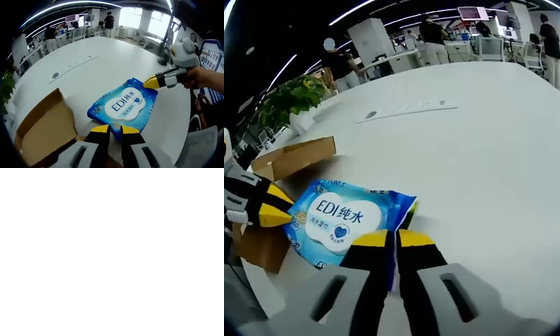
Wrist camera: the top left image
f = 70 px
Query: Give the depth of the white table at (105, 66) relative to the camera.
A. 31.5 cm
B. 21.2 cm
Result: A.
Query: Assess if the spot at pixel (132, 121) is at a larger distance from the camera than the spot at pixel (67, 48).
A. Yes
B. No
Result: B.
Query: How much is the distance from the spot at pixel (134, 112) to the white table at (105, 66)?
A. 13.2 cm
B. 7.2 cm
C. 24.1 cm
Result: C.
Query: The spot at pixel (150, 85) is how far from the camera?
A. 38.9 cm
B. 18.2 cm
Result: B.
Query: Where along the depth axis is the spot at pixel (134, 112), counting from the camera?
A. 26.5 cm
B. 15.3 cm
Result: B.
